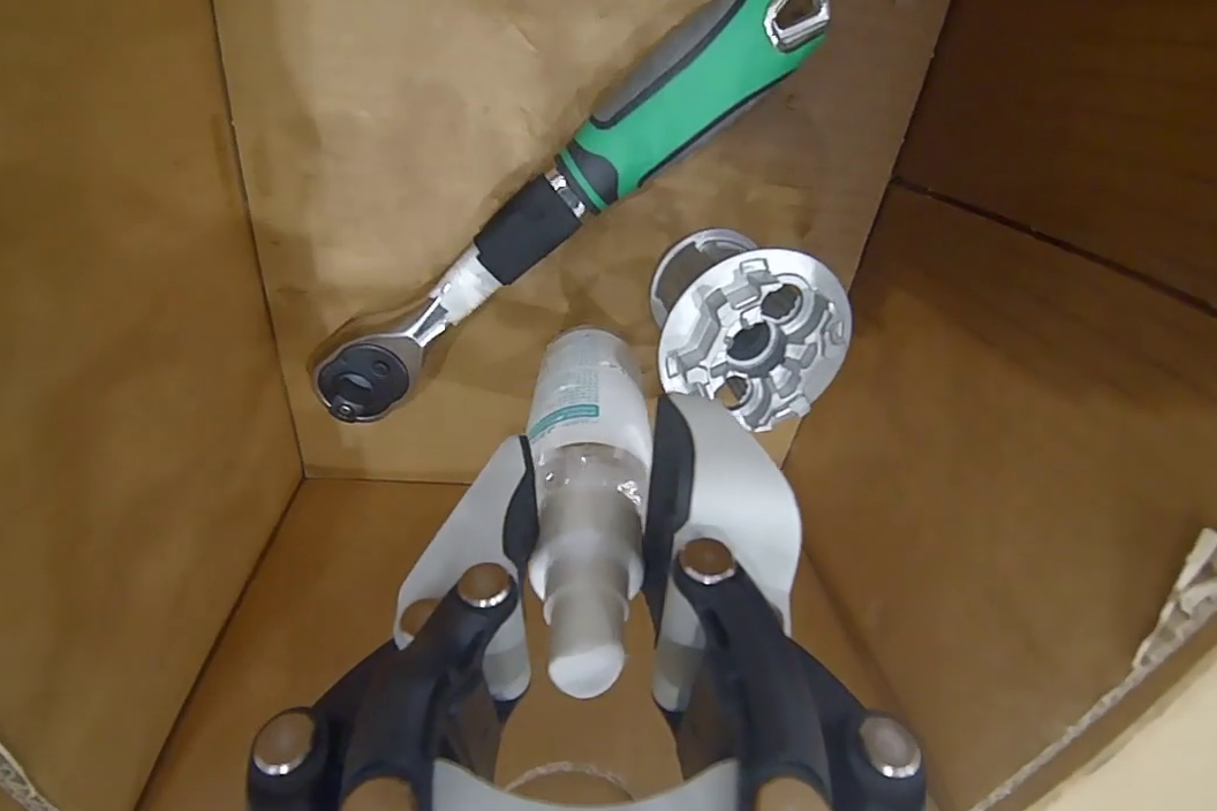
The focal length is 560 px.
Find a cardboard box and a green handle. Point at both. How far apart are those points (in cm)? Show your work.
Cardboard box: at (186, 134), depth ≈ 14.2 cm
Green handle: at (739, 45), depth ≈ 14.7 cm
Offset in the image plane ≈ 15.1 cm
Depth offset = 14.7 - 14.2 = 0.5 cm
Straight-line distance = sqrt(offset in the image plane^2 + depth offset^2) = sqrt(15.1^2 + 0.5^2) = 15.1 cm
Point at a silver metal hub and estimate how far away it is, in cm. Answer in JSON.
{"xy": [754, 327], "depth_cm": 16.5}
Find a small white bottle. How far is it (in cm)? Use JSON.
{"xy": [601, 535], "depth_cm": 10.7}
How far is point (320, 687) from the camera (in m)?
0.167
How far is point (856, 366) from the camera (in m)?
0.210
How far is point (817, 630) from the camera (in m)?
0.206
